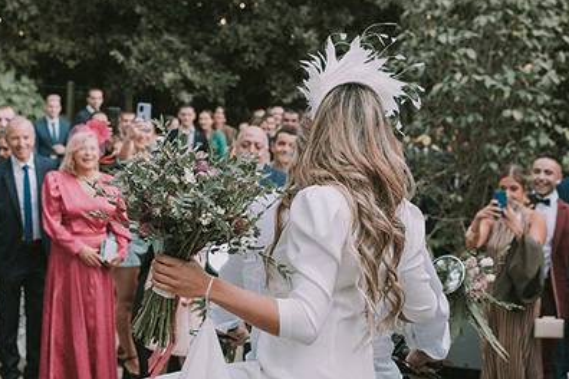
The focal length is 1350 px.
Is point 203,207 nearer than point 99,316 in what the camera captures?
Yes

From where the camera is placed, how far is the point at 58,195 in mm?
9633

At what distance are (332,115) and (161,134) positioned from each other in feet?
1.91

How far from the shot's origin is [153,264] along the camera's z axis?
4.00 metres

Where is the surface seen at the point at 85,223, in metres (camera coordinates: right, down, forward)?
(-1.42, 0.24, 9.65)

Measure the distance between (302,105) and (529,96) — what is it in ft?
45.5

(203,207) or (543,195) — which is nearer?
(203,207)

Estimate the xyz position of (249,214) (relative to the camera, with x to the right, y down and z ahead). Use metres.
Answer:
(-0.10, 0.08, 4.02)

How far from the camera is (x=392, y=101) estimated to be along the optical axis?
428 cm

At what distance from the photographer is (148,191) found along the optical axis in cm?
393

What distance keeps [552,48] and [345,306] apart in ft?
31.8

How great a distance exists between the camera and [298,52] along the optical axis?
24.5 meters

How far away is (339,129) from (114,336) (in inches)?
232

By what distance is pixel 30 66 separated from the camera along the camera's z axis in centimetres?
2621

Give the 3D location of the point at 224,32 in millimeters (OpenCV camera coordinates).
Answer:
(-1081, -2853, 24701)

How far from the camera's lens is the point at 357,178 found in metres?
4.06

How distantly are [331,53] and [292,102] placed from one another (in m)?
21.3

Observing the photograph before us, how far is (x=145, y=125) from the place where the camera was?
9722 mm

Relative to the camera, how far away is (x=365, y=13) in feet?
80.8

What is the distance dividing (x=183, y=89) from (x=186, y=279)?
2102cm
